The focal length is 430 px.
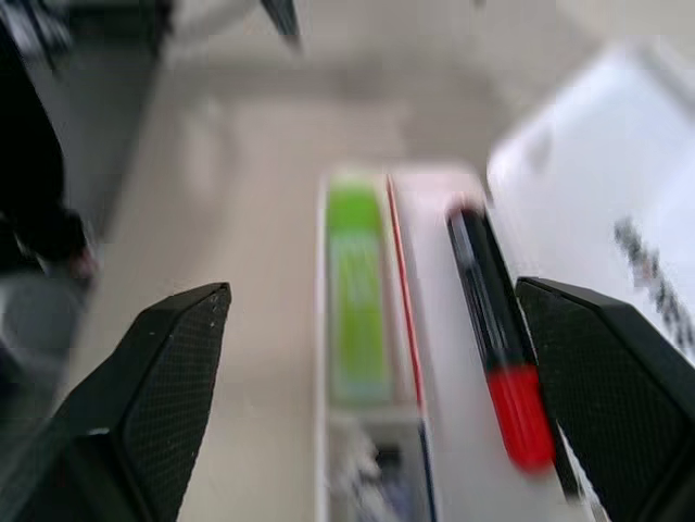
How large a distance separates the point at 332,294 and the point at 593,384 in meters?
0.135

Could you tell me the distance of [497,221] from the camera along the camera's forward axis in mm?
213

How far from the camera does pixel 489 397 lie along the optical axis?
0.566ft

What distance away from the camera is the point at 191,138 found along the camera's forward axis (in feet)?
0.929

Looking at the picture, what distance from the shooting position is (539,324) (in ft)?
0.307

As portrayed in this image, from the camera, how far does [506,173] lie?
218 mm

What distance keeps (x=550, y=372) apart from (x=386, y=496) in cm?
9.2

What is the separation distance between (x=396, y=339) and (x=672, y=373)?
0.130 meters

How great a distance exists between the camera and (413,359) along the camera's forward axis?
7.18 inches

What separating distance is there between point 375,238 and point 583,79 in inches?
4.70

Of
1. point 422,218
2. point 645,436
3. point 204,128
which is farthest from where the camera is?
point 204,128

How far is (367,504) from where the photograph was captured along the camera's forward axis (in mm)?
150

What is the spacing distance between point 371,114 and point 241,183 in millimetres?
102

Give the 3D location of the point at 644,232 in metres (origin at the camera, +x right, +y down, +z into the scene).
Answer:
(0.108, -0.010, 0.151)

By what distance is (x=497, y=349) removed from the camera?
0.554ft

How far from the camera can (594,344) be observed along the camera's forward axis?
0.073 meters

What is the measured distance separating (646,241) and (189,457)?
0.159 metres

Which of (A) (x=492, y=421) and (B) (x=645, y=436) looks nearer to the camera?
(B) (x=645, y=436)

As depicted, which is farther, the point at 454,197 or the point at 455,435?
the point at 454,197

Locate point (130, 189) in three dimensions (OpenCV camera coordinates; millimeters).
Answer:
(-129, -43, 261)

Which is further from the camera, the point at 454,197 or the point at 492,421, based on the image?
the point at 454,197

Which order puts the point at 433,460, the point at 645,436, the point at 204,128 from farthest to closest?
the point at 204,128, the point at 433,460, the point at 645,436

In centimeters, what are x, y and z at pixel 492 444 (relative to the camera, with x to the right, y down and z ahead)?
(5.7, 7.0, 16.2)
